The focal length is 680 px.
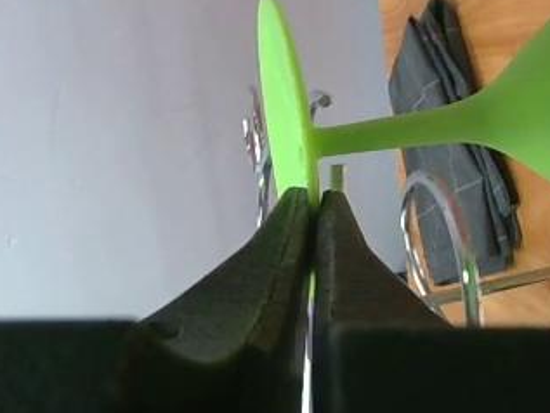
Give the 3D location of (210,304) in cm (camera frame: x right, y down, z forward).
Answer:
(-0.8, 1.2, 8.7)

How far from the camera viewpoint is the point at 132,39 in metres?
0.84

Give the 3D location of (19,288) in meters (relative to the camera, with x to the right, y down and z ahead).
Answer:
(-0.309, 0.097, 0.880)

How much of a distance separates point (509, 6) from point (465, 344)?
535 millimetres

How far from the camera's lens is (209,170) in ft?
2.91

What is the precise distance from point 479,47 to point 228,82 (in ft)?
1.25

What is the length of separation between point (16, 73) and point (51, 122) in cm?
7.0

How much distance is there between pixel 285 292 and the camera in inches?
3.62

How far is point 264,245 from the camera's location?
0.360 feet

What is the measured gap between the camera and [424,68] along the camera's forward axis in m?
0.61

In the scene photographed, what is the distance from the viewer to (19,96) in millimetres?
831

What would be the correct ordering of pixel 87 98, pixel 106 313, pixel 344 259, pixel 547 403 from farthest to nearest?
pixel 106 313 → pixel 87 98 → pixel 344 259 → pixel 547 403

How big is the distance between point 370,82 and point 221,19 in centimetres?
21.4

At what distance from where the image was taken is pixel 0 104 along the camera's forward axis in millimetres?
829

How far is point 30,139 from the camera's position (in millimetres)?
843

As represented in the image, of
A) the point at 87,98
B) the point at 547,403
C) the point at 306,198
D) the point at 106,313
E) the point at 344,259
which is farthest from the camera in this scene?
the point at 106,313

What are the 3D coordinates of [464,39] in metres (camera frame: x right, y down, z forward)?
(0.175, -0.155, 0.600)

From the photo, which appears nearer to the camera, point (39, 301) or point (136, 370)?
point (136, 370)

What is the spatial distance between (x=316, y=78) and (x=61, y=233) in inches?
14.72

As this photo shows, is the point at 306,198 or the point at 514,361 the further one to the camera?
the point at 306,198

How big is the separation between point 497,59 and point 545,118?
0.41 metres

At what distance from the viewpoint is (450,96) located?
1.941 ft

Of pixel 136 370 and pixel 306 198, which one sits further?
pixel 306 198
